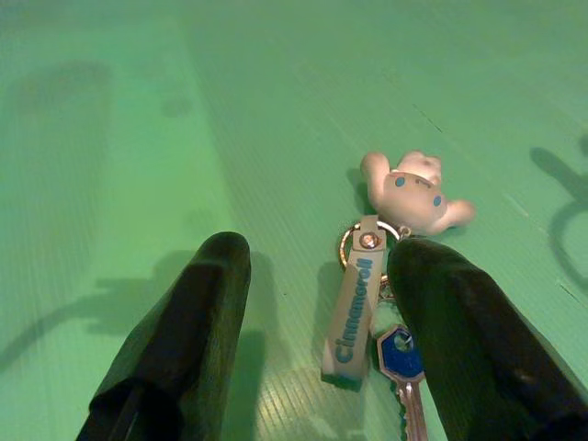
Figure out the length of the white tag. No need to be exact.
0.06 m
Report the point-to-point distance between the white tag at <344, 357> and the charm at <407, 197>. No need to be exact.
0.07 m
The white tag and the charm at <407, 197>: which is further from the camera?
The charm
